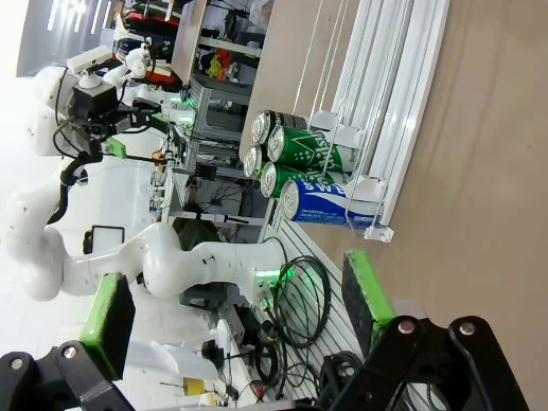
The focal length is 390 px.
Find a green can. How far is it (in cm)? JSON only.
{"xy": [299, 148], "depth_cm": 53.1}
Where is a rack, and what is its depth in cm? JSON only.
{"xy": [391, 40], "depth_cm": 53.6}
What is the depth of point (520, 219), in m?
0.32
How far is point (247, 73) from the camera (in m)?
3.53
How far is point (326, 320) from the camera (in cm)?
84.8
